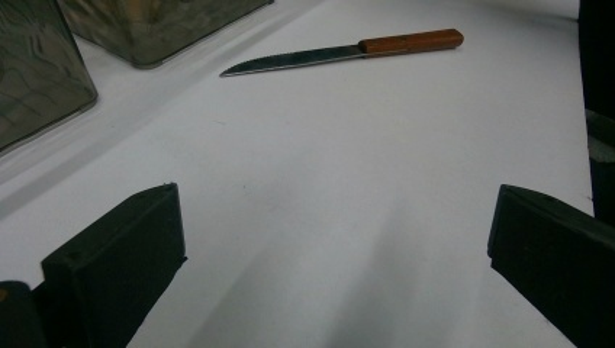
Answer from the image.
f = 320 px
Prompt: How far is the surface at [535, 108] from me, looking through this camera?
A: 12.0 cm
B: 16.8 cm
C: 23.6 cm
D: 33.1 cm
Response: C

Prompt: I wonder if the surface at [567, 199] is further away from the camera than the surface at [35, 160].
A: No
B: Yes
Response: B

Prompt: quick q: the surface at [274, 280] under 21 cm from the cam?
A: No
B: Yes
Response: B

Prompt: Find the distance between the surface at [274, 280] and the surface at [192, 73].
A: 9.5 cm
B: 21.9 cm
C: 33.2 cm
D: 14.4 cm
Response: D

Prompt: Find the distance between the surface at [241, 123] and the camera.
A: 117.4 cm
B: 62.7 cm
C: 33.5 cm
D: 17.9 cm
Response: D

